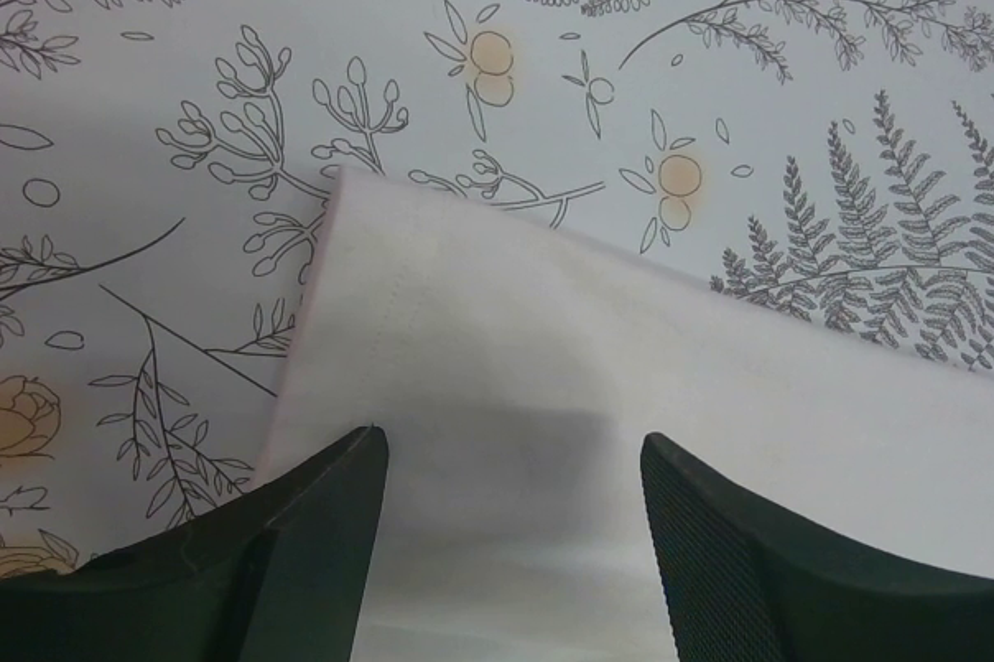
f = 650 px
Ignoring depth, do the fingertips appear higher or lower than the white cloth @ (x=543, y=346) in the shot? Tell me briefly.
The fingertips are lower in the shot.

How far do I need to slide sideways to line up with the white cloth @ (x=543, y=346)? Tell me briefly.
From here, 0.9 centimeters to the right.

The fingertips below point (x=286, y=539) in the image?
No.

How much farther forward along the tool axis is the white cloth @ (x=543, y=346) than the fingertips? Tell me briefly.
Looks like 2.6 centimeters.

